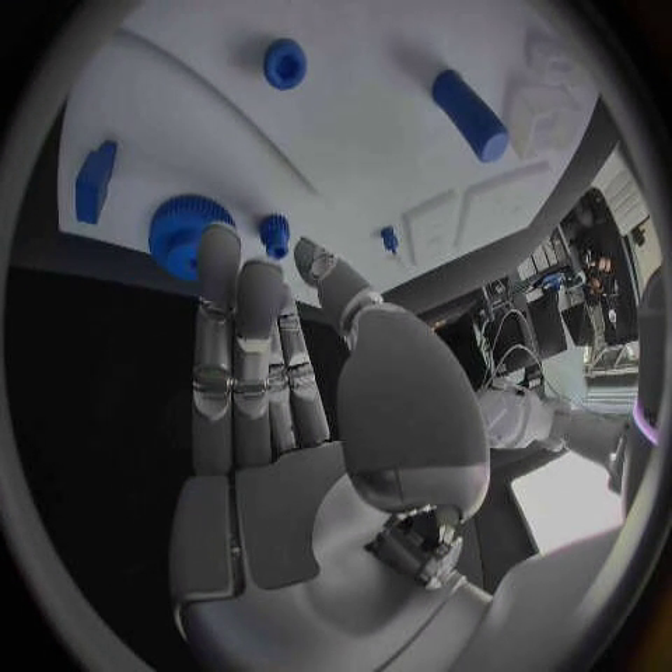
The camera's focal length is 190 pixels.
### Using depth, how far is the large blue gear @ (175,224) from the small blue gear @ (275,234)? Reply in plain English.
The large blue gear @ (175,224) and the small blue gear @ (275,234) are 2.5 inches apart.

### what is distance of the small blue gear @ (275,234) to the camera
Reply in plain English.
Seen from the camera, the small blue gear @ (275,234) lies at a depth of 4.5 inches.

### Depth of the large blue gear @ (175,224) from the viewer? Reply in plain English.
The depth of the large blue gear @ (175,224) is 3.1 inches.

### I'd like to know which is nearer the camera: the spot at pixel (403,252) or the spot at pixel (245,200). Reply in plain English.
In the comparison between the spot at pixel (403,252) and the spot at pixel (245,200), the closer to the camera is the spot at pixel (245,200).

